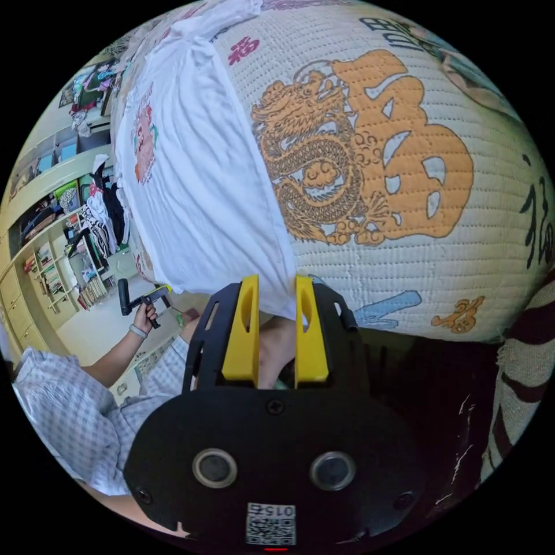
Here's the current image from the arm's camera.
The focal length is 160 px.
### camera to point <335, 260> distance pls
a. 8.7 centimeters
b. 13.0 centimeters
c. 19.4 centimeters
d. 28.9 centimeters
b

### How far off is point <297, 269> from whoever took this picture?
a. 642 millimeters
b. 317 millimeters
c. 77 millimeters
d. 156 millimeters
d

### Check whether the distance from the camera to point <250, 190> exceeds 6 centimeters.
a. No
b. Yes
b

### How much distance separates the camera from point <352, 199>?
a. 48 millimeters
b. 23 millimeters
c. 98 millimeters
c

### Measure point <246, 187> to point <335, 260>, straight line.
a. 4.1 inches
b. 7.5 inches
a

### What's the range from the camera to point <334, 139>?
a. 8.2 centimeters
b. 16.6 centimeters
a

